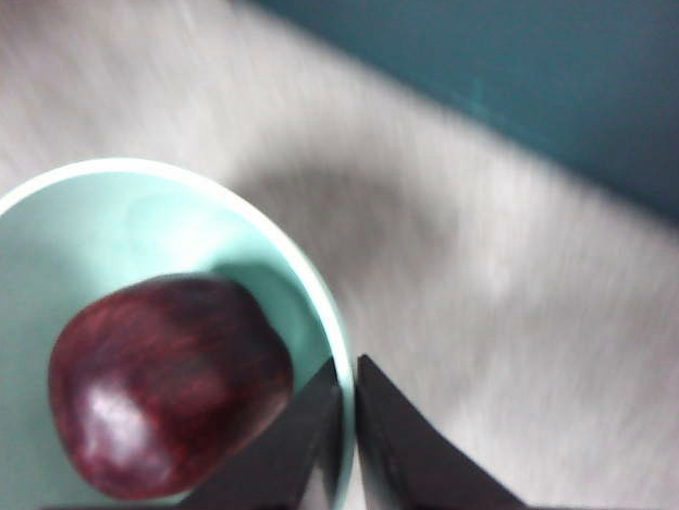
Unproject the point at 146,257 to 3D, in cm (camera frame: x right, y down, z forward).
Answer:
(-6.0, 0.1, 15.5)

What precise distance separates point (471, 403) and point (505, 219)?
0.062m

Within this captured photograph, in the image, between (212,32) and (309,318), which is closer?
(309,318)

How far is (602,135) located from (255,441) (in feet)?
0.444

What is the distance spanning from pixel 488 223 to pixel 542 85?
4.7cm

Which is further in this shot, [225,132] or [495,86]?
[225,132]

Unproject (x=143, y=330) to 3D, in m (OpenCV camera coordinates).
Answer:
(-0.044, 0.017, 0.111)

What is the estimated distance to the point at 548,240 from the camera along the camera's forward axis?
6.23 inches

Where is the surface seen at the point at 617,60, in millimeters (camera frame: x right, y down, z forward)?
(86, -60, 151)

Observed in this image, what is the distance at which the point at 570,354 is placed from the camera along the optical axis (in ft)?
0.509

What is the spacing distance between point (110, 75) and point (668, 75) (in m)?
0.206

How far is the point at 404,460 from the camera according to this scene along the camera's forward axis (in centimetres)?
7.6

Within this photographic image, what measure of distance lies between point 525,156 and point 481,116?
0.77 inches

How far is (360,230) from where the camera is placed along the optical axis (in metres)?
0.176

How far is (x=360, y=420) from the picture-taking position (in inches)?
4.10

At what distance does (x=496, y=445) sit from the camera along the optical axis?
160mm

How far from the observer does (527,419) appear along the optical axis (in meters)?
0.158

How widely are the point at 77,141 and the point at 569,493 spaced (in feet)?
0.751

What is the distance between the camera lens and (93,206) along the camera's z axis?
0.136 m

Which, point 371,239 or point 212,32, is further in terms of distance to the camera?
point 212,32

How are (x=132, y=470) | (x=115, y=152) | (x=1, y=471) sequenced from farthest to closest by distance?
(x=115, y=152), (x=1, y=471), (x=132, y=470)

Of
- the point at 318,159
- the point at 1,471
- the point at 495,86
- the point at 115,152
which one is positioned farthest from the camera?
the point at 115,152

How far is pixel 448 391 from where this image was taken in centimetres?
16.5
